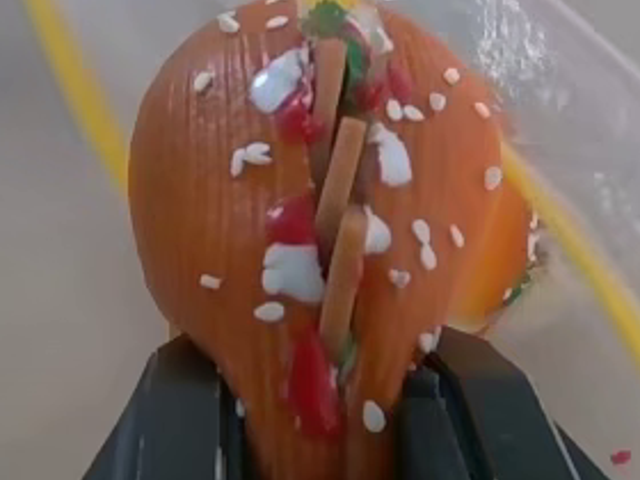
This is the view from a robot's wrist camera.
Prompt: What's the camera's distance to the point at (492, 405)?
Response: about 70 mm

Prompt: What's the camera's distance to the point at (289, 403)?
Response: about 68 mm

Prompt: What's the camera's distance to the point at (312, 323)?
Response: about 70 mm

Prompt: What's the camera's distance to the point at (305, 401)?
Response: about 68 mm

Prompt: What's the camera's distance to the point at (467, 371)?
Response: about 73 mm

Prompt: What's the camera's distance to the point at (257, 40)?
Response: about 87 mm

